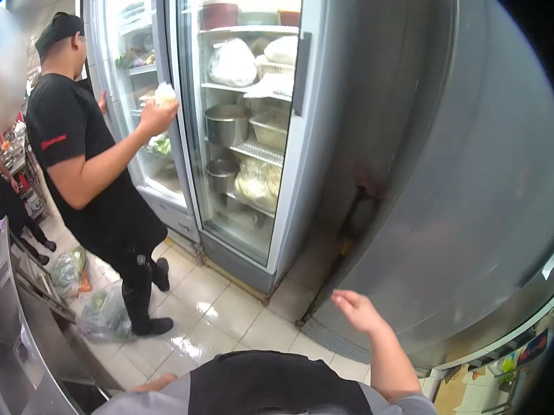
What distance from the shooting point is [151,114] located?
447 mm

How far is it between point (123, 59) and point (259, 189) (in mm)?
1101

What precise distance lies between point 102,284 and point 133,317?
613mm

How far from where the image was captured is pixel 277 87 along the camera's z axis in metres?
0.614

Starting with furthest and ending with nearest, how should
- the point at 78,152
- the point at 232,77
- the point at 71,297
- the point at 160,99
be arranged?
the point at 71,297
the point at 232,77
the point at 160,99
the point at 78,152

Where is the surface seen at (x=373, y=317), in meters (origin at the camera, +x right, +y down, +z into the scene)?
(0.216, 0.232, 0.381)

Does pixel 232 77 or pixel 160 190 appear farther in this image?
pixel 160 190

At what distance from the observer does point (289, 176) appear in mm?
658

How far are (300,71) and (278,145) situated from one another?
420 mm

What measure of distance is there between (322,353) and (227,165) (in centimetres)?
128.1

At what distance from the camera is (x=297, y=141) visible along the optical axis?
569 millimetres

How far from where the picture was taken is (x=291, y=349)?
1.178 meters

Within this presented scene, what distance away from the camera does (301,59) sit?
408 mm

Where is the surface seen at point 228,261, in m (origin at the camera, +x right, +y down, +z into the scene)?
(-0.305, 0.341, 1.296)

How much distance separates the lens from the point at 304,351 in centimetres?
112.1

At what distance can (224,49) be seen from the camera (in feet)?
1.940

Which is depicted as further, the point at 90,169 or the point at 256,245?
the point at 256,245

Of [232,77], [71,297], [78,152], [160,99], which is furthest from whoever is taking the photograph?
[71,297]

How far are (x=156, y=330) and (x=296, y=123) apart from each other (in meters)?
1.444

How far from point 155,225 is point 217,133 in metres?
0.455

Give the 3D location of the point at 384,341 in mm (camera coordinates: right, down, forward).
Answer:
(236, 274, 338)

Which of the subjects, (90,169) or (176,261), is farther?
(176,261)

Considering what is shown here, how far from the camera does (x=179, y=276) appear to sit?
1466 mm
